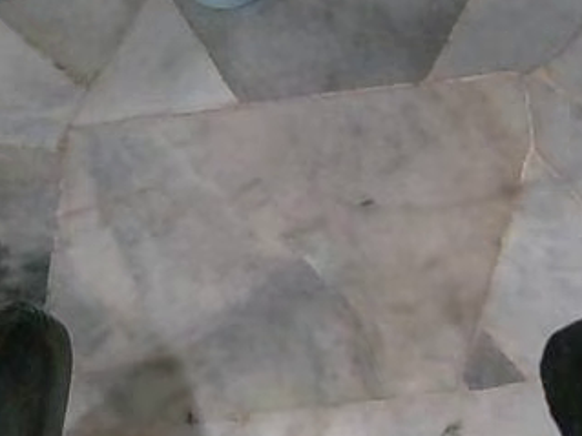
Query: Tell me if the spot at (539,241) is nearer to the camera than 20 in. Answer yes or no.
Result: no
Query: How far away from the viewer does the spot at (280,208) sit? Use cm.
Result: ~76.4 cm
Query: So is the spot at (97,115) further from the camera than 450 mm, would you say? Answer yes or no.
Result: yes
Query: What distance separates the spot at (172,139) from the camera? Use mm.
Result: ~791 mm
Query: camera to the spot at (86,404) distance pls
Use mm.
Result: ~695 mm
